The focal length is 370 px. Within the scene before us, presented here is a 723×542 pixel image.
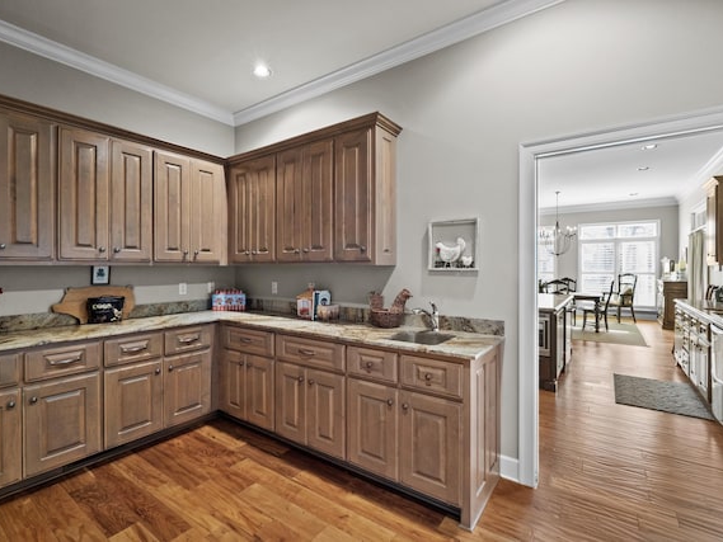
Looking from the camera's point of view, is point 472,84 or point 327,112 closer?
point 472,84

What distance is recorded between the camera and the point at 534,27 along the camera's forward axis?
93.0 inches

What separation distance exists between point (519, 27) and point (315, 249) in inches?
80.5

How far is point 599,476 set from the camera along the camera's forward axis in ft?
8.15

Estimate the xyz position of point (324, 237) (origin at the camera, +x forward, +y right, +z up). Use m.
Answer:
(2.96, -0.29, 0.26)

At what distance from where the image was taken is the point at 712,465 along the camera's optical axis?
264 centimetres

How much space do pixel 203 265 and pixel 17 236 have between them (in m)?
1.53

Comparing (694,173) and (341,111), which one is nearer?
(341,111)

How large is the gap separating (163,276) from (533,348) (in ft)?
10.5

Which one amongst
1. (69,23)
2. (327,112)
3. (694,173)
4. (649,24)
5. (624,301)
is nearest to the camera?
(649,24)

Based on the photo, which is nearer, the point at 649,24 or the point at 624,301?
the point at 649,24

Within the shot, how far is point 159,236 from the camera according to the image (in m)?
3.15

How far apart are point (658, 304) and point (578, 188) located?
3757mm

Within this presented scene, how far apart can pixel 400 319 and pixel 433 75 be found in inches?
71.4

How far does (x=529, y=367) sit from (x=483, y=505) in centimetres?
85

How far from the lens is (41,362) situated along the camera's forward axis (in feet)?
7.41

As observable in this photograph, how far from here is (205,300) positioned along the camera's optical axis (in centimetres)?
387

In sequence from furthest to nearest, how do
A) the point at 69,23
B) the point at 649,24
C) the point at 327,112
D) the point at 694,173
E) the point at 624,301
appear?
the point at 624,301 > the point at 694,173 > the point at 327,112 > the point at 69,23 > the point at 649,24

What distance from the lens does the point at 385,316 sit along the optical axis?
2765 millimetres

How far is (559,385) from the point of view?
4.33 metres

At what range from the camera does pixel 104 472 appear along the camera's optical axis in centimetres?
246

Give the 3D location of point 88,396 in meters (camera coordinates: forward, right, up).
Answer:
(2.45, -1.83, -0.84)

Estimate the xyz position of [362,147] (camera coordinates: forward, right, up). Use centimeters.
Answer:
(273, 1, 90)
